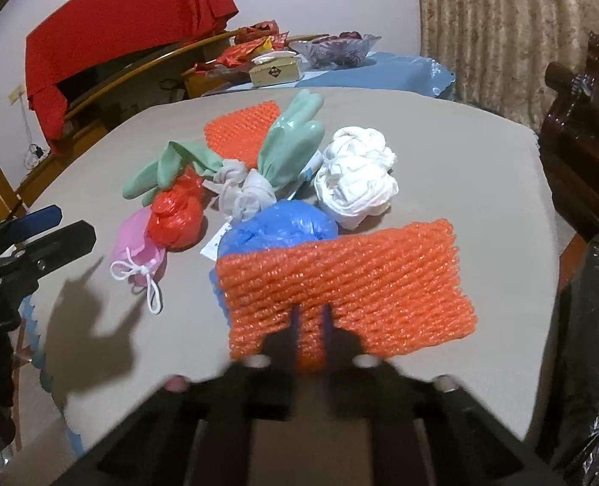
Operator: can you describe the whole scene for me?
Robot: a dark gripper is pointed at a table with a cluster of items on it, including orange foam netting, a blue bundle, a red bundle, a pink drawstring pouch, green glove-like things and a white bundle. behind it there's a blue-covered surface with a bowl and a small box, plus a red cloth draped on the left. a patterned curtain hangs at the back right and some dark carved furniture sits at the right edge.
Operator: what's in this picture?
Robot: a pale round-edged table holds a pile of colourful bags, netting and what look like rubber gloves, with dark gripper jaws reaching in from the bottom.
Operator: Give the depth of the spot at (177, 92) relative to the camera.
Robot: 125.6 centimeters
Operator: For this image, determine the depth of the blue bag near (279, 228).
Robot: 14.9 centimeters
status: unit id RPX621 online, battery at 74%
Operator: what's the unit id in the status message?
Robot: the unit id is RPX621.
